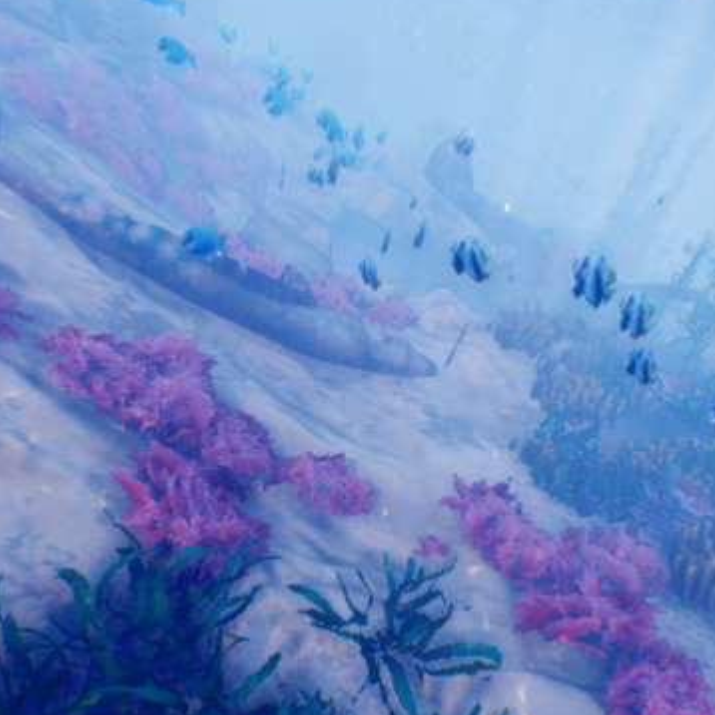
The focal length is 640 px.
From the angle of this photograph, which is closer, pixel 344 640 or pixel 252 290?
pixel 344 640

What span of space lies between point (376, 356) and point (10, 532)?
7.42m

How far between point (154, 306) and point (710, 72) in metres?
46.6

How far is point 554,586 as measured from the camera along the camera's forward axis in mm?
6873

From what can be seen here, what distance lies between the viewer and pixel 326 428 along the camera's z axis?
965 cm

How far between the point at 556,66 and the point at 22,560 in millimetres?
86812

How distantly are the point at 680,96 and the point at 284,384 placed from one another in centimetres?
6117

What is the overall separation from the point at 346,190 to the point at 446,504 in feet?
62.5

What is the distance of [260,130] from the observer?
26.1 metres

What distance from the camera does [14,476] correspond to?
6183mm

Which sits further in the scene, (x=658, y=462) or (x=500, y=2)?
(x=500, y=2)

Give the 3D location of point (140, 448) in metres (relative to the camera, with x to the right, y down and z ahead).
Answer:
(-2.39, 1.07, 7.27)

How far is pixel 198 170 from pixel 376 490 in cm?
1482

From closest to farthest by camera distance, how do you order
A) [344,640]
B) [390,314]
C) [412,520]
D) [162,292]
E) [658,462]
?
[344,640] → [412,520] → [162,292] → [658,462] → [390,314]

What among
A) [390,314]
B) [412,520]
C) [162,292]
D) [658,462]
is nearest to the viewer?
[412,520]

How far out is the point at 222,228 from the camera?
14.2 meters

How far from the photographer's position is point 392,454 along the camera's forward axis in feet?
31.6

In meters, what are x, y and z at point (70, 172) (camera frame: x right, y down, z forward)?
(-4.90, -3.06, 12.15)

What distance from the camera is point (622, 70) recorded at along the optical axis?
60.1 m

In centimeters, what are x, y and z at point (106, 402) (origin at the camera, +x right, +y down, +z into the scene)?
(-271, 55, 723)

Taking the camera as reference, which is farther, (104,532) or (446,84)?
(446,84)

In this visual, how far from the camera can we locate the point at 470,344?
15027 millimetres

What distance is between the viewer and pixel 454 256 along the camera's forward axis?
767 centimetres
